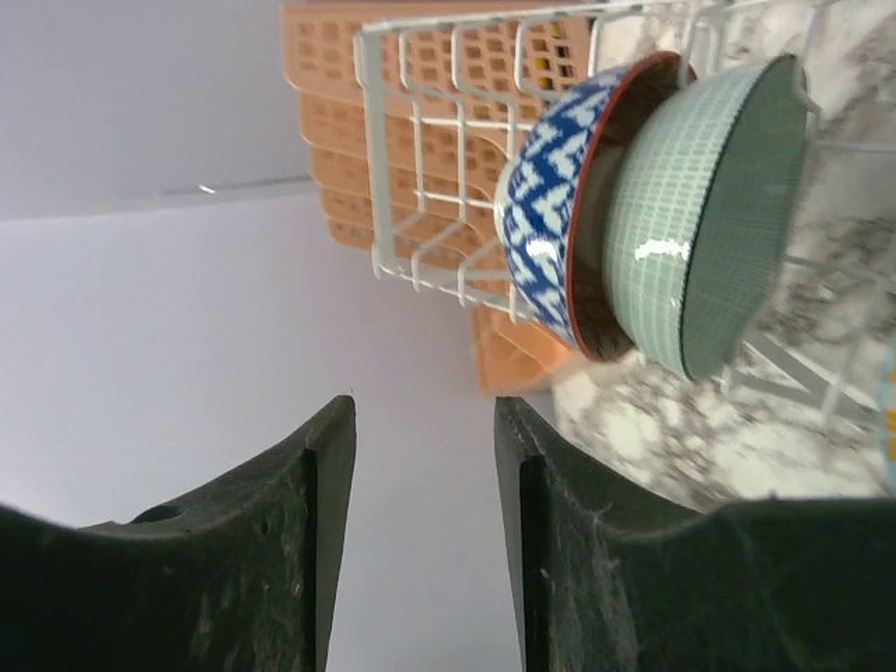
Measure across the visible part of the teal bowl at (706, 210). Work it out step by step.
Real size ≈ 9.4 cm
Opposite edges: (662, 364), (741, 65)
Apparent size = sqrt((741 - 662)^2 + (364 - 65)^2) = 309 px
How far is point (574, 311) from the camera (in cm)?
18.6
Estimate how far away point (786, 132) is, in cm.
18.1
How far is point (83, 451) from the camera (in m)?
0.681
